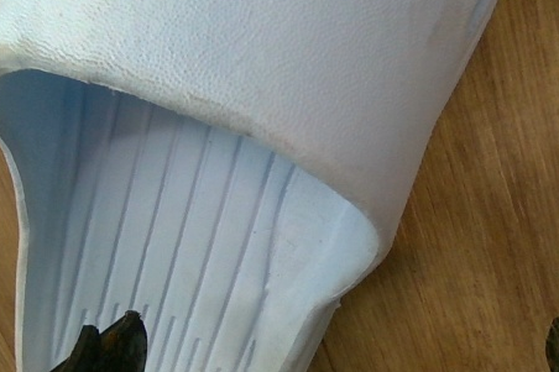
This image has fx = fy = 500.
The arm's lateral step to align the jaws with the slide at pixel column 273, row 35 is 1.2 centimeters to the left.
